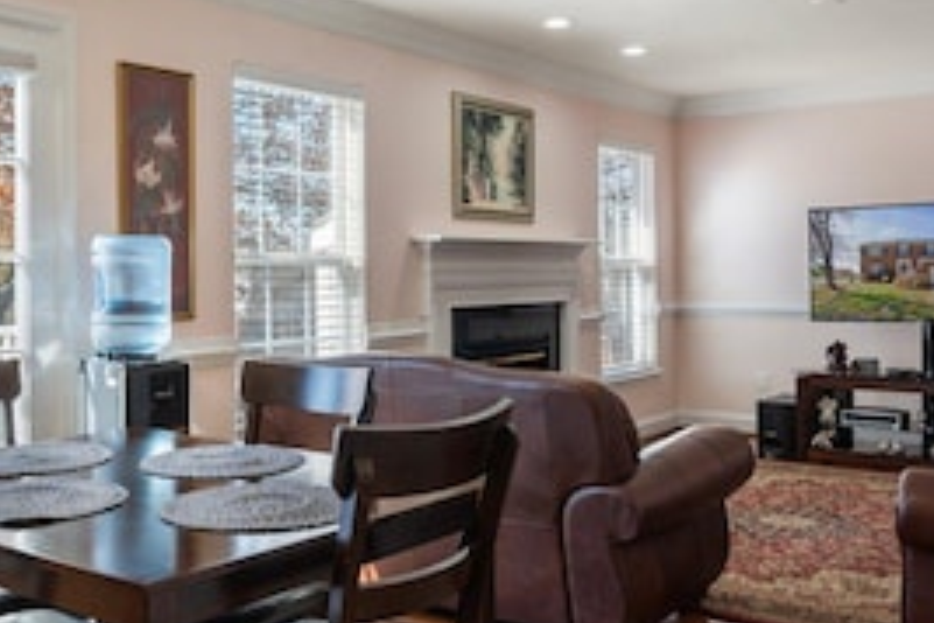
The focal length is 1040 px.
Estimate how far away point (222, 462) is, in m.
2.268
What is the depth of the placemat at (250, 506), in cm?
185.9
